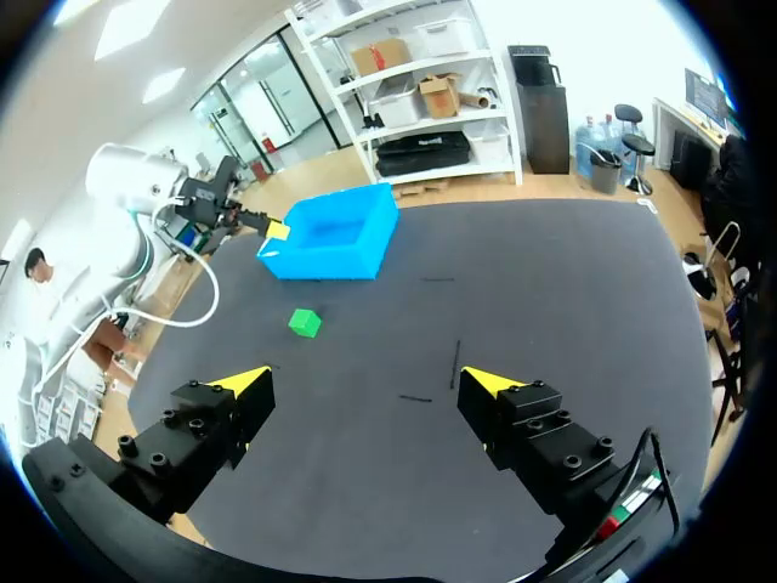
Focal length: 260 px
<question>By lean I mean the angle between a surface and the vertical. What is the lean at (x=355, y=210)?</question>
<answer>About 5 deg</answer>
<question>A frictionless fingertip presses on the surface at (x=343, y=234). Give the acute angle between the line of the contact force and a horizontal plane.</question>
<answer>About 88 deg</answer>
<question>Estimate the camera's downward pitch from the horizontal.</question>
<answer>About 47 deg</answer>
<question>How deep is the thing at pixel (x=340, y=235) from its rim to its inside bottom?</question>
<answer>About 7 cm</answer>
